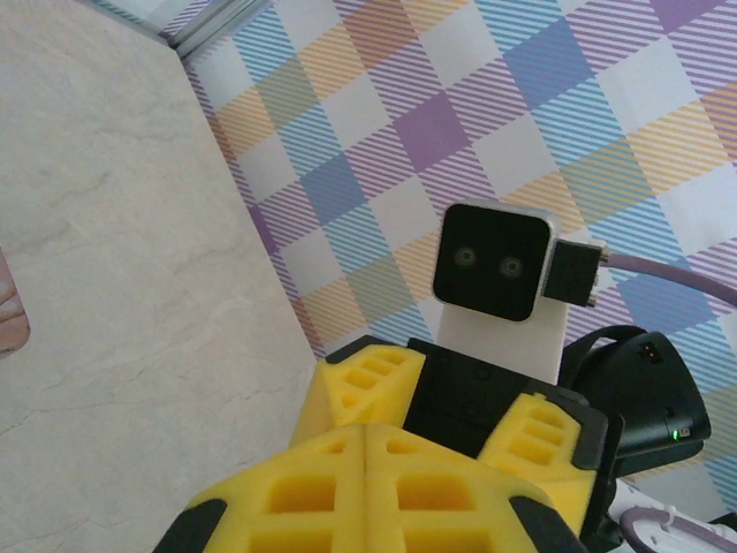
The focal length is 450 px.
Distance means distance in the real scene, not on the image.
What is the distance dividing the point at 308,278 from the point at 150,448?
1.336 ft

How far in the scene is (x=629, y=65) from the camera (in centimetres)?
58.3

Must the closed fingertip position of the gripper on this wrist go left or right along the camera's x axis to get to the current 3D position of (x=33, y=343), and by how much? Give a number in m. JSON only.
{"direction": "left", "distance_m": 0.250}

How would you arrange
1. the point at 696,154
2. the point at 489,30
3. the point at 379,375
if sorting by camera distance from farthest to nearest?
the point at 489,30 > the point at 696,154 > the point at 379,375

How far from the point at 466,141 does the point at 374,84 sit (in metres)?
0.167

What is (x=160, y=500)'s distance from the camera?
0.375 meters

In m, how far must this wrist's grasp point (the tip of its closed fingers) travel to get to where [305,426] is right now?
0.040

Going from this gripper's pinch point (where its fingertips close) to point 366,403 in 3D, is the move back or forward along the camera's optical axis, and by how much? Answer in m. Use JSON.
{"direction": "forward", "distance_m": 0.030}

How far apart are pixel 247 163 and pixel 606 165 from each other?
0.552 m

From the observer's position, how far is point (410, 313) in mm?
708

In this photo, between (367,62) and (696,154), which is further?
(367,62)

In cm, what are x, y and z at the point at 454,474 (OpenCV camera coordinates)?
(1.4, 3.0, 6.9)

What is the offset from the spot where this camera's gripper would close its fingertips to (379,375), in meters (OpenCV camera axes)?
(0.005, -0.005, 0.050)

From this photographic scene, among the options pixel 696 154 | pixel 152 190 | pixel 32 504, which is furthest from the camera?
pixel 696 154

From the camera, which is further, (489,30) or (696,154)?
(489,30)

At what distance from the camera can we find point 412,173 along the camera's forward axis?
2.241ft

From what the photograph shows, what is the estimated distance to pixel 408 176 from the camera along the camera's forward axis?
68.6 cm

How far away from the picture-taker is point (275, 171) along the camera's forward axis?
2.473 ft

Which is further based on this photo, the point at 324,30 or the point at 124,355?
the point at 324,30

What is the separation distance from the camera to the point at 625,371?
220mm

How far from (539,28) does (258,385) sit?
0.598 meters

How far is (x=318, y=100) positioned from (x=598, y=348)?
1.991 feet

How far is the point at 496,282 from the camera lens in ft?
0.568

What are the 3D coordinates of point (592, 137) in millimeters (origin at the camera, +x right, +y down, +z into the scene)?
(311, -189, 606)

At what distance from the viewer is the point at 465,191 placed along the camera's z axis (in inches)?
26.08

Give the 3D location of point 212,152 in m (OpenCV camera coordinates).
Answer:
(-0.227, -0.190, 0.685)

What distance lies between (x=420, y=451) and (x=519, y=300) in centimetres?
10.8
